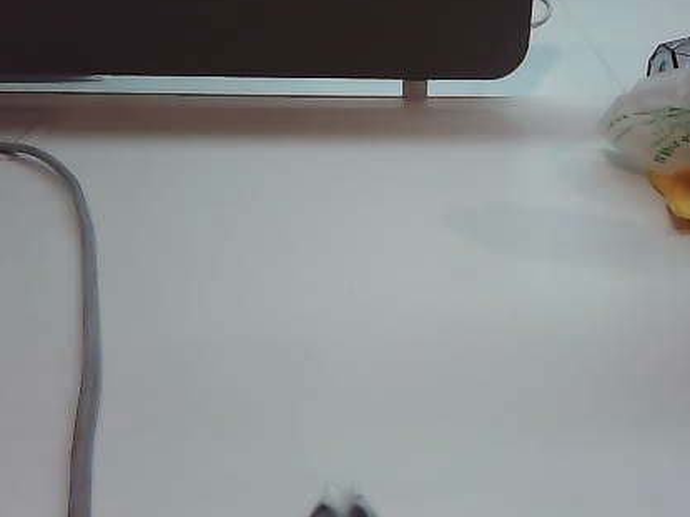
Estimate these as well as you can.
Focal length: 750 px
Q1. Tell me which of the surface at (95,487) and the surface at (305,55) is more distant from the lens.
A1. Of the surface at (95,487) and the surface at (305,55), the camera is farther from the surface at (305,55).

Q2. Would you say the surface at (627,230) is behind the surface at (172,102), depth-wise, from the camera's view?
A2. No.

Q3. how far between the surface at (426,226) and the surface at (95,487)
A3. The segment joining the surface at (426,226) and the surface at (95,487) has a length of 235 millimeters.

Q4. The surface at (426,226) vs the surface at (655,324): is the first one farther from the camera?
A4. Yes.

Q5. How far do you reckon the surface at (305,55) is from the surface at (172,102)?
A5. Going straight from the surface at (305,55) to the surface at (172,102) covers 123 millimeters.

